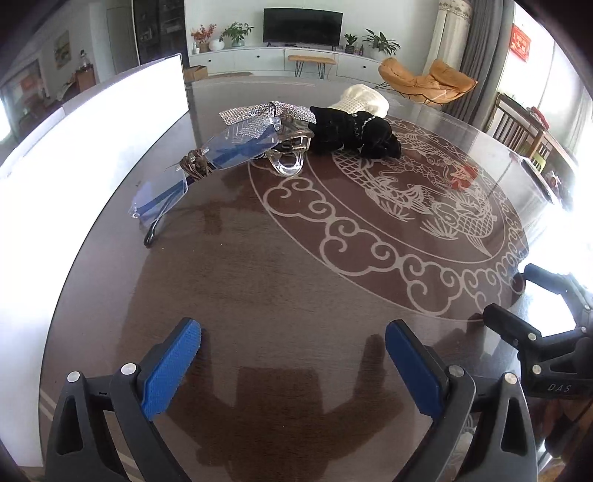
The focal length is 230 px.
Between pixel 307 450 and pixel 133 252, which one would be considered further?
pixel 133 252

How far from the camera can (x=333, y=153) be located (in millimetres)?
225

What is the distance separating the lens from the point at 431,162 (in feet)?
0.79

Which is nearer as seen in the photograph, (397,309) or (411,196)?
(397,309)

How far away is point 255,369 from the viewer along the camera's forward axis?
11.5 centimetres

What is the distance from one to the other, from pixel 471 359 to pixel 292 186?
202 mm

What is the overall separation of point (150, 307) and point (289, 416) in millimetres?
111

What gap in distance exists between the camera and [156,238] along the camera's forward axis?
6.30 inches

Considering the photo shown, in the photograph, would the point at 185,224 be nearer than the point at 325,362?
No

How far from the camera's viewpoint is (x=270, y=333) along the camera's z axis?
12.7 cm

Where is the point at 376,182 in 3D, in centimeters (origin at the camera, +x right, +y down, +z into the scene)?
(8.3, -7.1, 20.3)

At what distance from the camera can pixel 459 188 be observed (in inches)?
8.51

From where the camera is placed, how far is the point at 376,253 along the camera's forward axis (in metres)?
0.16

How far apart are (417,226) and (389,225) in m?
0.03

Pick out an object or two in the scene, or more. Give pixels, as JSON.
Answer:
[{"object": "rhinestone band", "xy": [259, 113]}, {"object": "white-walled box", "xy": [93, 122]}, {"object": "round glass table", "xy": [297, 267]}, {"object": "clear hair clip", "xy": [291, 163]}]

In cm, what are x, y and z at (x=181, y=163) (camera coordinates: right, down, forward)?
(-8.0, -6.7, 14.3)

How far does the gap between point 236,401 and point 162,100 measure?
341 mm

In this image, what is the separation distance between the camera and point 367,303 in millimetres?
138
